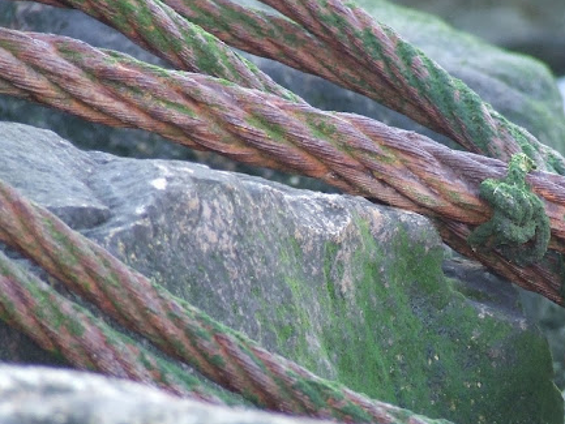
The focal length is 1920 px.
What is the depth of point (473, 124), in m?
1.554
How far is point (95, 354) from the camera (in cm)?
119.2
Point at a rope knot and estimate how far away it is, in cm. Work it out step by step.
Pixel: (514, 215)
Opposite edges: (510, 158), (518, 264)
Size in the image = sqrt((518 - 510)^2 + (264 - 158)^2) = 106 px
Physical size ≈ 7.9 cm
Depth = focal length * physical size / size in the image = 1920 * 7.9 / 106 = 143.1 cm
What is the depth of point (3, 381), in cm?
98.9
